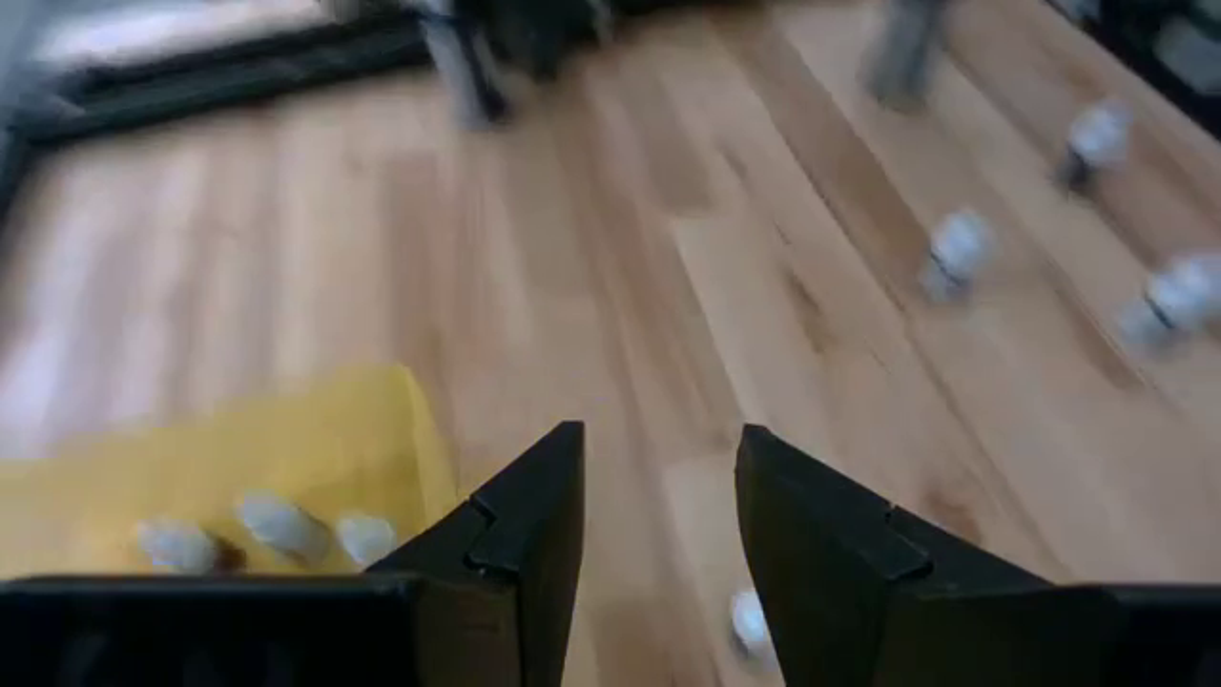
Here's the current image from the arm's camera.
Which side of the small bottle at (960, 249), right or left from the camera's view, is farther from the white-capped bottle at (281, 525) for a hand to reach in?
Right.
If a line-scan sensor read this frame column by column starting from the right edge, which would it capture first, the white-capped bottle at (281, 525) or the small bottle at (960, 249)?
The small bottle.
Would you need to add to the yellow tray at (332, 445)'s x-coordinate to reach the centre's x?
Yes.
